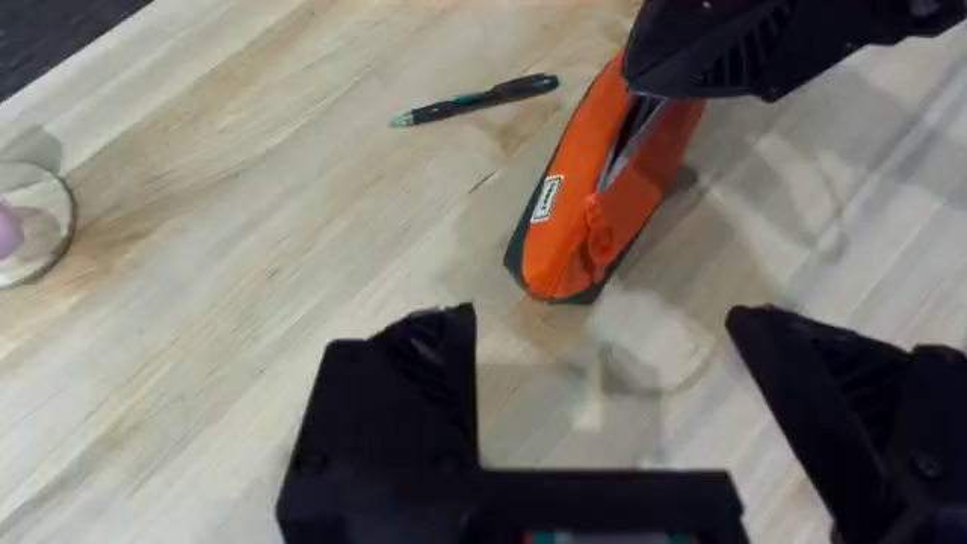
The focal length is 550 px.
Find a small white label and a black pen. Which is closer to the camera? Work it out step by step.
Small white label: at (552, 182), depth ≈ 39.6 cm
Black pen: at (525, 88), depth ≈ 46.4 cm
Comparison: 39.6 < 46.4
Closer to the camera: small white label
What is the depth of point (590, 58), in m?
0.482
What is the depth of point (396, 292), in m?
0.418
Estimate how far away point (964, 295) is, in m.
0.443
